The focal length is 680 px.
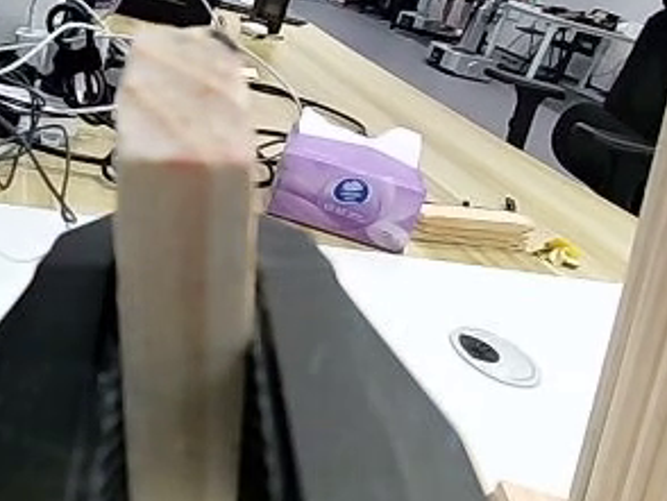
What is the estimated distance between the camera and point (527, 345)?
0.571 m

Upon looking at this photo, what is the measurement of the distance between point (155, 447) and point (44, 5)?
72.3cm

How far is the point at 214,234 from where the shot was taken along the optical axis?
62mm

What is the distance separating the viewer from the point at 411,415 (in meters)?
0.064

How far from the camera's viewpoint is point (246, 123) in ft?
0.212

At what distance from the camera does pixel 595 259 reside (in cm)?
82.8

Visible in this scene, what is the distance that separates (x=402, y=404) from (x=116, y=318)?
0.098ft

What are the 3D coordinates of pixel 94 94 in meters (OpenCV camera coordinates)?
(-0.229, -0.152, 0.629)

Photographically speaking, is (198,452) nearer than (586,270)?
Yes

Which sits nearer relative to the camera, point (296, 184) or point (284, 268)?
point (284, 268)

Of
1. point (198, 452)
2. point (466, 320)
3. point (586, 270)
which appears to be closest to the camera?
point (198, 452)

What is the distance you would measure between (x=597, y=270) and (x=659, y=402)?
1.860ft

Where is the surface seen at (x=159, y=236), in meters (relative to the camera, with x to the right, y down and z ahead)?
(-0.016, -0.001, 0.061)

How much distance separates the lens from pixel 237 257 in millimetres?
64

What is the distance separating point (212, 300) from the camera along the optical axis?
0.213ft

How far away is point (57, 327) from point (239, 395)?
0.020 m

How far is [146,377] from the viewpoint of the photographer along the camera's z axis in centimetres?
6.7

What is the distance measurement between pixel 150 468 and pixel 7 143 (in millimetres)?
534

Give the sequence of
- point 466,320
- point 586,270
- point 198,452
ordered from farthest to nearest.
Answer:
1. point 586,270
2. point 466,320
3. point 198,452

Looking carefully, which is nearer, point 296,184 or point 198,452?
point 198,452

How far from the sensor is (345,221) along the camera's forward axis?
0.602 meters

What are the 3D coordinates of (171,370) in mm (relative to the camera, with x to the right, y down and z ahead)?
(-16, 12, 67)

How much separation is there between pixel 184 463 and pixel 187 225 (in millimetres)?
28
